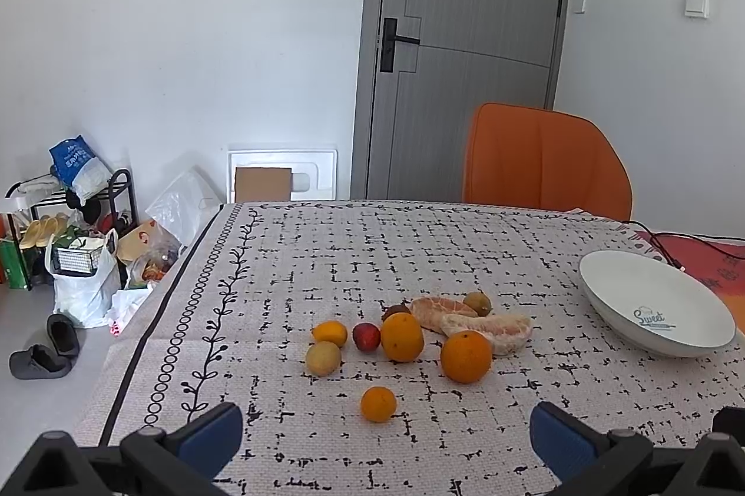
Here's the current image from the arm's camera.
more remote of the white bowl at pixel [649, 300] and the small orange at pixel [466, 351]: The white bowl
